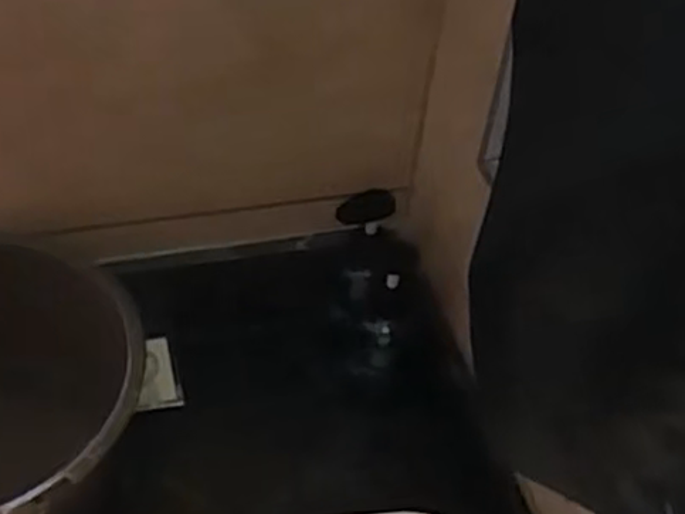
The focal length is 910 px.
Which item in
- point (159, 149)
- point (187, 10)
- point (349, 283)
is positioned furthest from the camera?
point (349, 283)

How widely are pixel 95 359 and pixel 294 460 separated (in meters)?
0.19

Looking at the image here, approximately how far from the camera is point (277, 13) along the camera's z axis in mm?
665

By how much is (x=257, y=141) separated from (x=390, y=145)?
0.378 ft

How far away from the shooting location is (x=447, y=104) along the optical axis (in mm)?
762

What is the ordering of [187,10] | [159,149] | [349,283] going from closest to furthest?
1. [187,10]
2. [159,149]
3. [349,283]

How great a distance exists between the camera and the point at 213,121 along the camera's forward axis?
71.6 cm

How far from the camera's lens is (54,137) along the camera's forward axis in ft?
2.19

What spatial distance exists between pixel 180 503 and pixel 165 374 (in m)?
0.12

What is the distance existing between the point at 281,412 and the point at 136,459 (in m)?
0.13

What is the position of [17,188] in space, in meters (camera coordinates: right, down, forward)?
(-0.251, -0.053, 0.685)

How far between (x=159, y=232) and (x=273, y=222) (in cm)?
9.8

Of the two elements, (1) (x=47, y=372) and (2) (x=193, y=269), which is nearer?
(1) (x=47, y=372)

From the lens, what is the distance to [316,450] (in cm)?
77.2

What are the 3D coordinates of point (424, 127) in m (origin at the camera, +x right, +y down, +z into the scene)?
(0.068, -0.109, 0.775)

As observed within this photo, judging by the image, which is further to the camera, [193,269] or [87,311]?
[193,269]

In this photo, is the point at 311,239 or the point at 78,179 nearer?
the point at 78,179

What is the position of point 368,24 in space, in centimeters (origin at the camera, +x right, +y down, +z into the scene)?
(1.8, -17.4, 69.3)

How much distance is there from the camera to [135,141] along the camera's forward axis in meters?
0.70

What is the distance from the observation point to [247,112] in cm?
71.8

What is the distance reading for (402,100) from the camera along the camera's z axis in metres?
0.75

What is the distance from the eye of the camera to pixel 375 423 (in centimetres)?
77.5

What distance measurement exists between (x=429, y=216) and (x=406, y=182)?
0.121ft
